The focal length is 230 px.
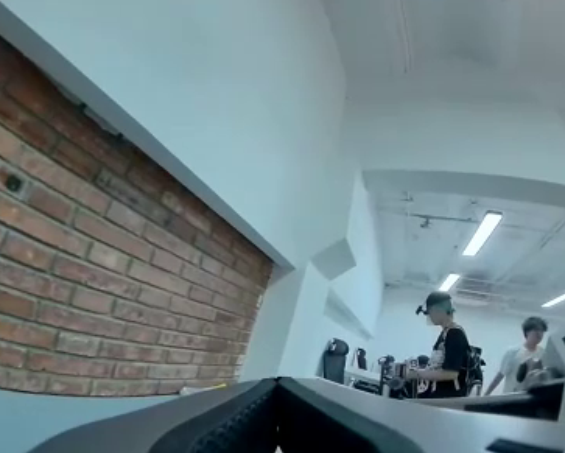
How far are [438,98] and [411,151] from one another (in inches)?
22.67

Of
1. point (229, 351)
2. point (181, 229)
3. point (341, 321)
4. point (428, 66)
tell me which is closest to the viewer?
point (181, 229)

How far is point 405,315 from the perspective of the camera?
457.3 cm

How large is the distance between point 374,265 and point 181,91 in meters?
3.513

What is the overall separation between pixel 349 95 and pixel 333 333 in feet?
7.709

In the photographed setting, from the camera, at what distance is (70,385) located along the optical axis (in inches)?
14.86

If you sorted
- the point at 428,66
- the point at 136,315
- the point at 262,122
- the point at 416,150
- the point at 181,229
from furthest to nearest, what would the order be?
the point at 428,66, the point at 416,150, the point at 262,122, the point at 181,229, the point at 136,315

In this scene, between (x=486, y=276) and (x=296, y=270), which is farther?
(x=486, y=276)

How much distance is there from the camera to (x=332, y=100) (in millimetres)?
1519

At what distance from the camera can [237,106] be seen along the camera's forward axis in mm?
728

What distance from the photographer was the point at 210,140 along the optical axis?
0.643 meters

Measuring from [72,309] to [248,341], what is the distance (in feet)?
2.667

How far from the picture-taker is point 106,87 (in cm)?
37.9

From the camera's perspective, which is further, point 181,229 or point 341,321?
point 341,321

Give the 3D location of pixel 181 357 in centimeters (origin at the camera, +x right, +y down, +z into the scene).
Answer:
(-35.8, 45.4, 70.3)

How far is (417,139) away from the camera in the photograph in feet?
4.458

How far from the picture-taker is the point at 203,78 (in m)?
0.596

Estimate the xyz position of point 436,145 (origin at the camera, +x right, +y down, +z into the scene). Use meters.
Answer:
(0.926, -0.512, 1.285)

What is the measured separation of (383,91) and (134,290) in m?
2.056

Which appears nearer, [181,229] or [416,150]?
[181,229]

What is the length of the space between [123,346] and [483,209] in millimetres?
3662

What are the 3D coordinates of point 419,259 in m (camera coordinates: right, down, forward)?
(2.603, 0.560, 4.103)

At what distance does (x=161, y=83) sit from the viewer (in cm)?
48.7
